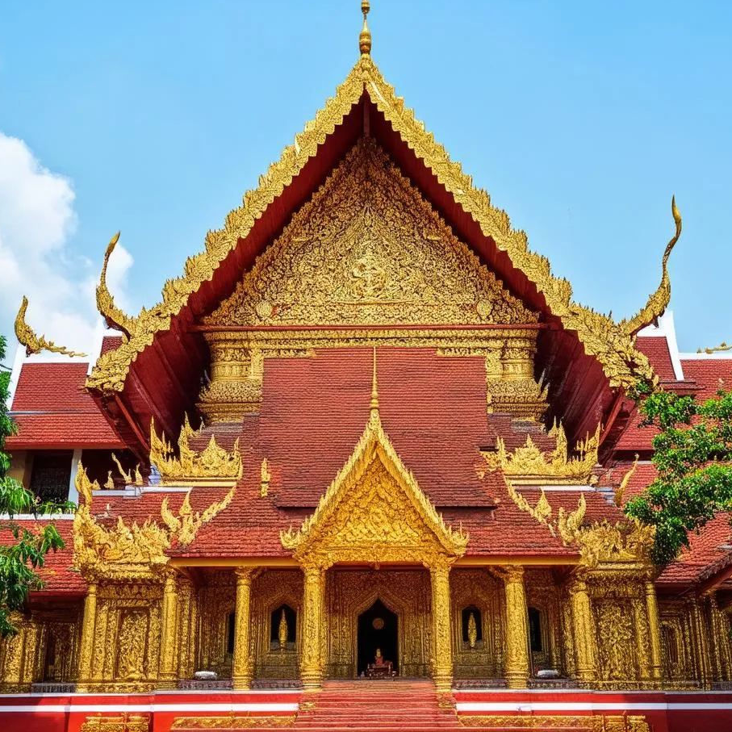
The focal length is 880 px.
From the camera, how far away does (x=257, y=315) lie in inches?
496

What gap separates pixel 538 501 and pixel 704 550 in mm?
2445

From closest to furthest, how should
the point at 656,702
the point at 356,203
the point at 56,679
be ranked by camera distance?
the point at 656,702 < the point at 56,679 < the point at 356,203

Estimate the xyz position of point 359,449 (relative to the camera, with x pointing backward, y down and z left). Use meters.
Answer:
(-9.52, 0.91, 0.07)

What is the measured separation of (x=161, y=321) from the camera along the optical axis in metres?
10.9

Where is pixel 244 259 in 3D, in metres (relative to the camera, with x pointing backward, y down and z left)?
(-12.53, -1.52, 1.74)

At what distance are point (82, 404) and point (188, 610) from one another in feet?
22.9

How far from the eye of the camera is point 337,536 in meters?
9.42

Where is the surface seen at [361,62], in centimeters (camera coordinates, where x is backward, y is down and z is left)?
(-1234, -425, 6)

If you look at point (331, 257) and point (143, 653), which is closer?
point (143, 653)

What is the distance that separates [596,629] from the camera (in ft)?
32.9

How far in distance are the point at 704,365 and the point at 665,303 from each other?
20.6 ft

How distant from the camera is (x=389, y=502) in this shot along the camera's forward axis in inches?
376

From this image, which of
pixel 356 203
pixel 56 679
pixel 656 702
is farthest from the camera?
pixel 356 203

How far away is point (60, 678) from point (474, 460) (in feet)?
19.6

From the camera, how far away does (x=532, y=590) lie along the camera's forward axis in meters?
10.5

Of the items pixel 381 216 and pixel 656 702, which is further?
pixel 381 216

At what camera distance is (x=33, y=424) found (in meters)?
15.4

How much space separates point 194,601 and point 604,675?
4.78 metres

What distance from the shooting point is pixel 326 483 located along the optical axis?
1041 cm

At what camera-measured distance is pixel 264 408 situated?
456 inches

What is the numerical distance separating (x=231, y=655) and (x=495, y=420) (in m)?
4.53
